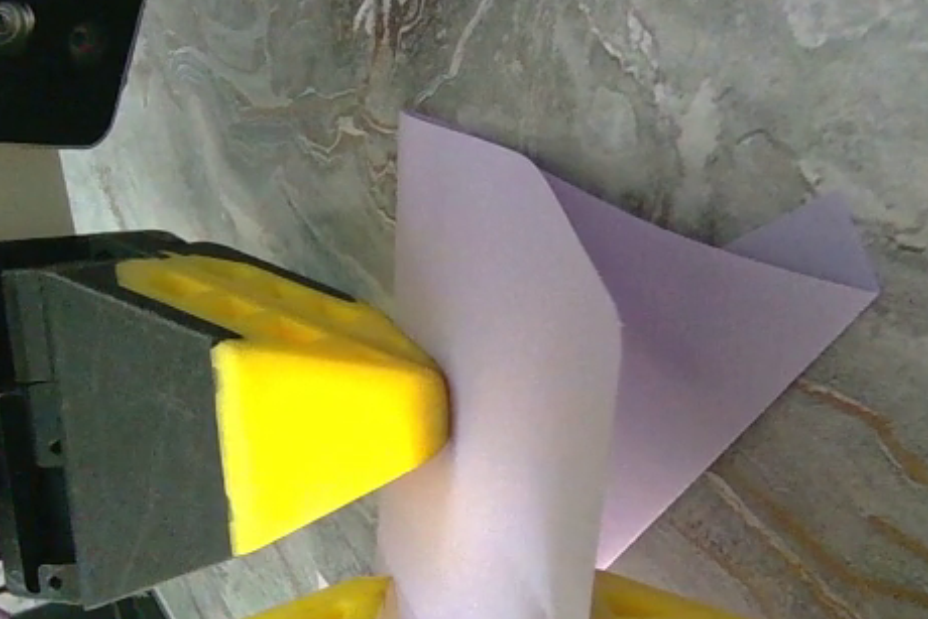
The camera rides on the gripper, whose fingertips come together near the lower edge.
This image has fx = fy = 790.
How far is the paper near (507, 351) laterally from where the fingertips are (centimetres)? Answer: right 0.5 centimeters
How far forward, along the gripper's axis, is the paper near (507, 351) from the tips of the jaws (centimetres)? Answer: ~3.4 centimeters
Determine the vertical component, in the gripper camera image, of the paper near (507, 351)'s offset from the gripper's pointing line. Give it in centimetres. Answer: up 1.6 centimeters
